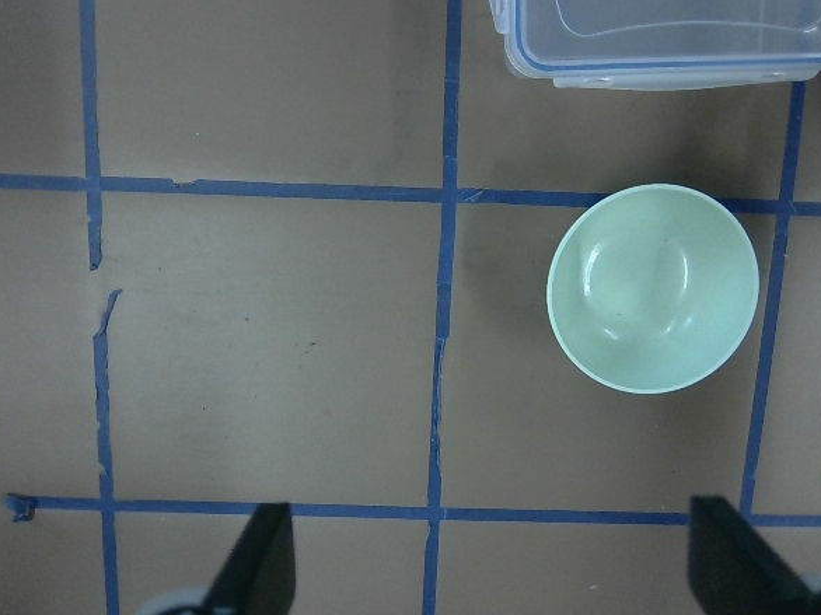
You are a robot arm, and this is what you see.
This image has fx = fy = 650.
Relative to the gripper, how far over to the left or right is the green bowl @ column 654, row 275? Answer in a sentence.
Relative to the jaws, the side-to-side position of the green bowl @ column 654, row 275 is 5.5 in to the right.
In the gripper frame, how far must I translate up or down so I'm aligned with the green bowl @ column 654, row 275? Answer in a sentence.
The up/down offset of the green bowl @ column 654, row 275 from the tool axis, in the tool frame, is 1.0 in up.
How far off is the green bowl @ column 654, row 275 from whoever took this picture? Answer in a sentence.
The camera is separated from the green bowl @ column 654, row 275 by 18.2 in.
